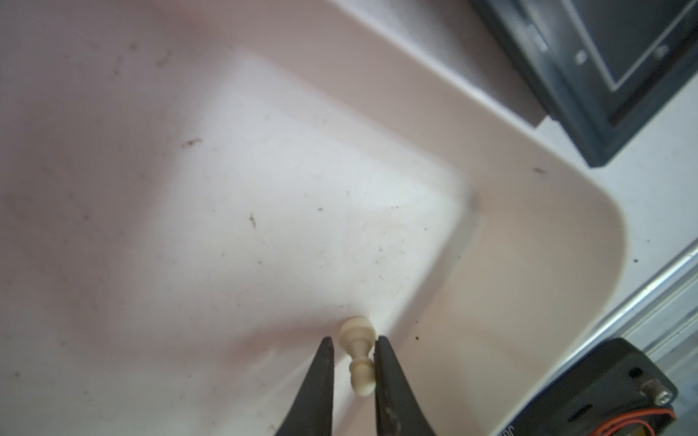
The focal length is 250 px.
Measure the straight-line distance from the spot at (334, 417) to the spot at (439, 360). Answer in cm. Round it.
About 7 cm, straight-line.
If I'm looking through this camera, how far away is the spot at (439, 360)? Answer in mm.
96 mm or so.
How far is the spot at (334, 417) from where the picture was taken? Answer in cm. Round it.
Close to 12 cm.
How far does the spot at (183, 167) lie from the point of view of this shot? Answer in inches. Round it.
Approximately 3 in.
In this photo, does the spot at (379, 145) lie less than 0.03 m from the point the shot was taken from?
No.
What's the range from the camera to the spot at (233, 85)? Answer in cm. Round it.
Roughly 7 cm.
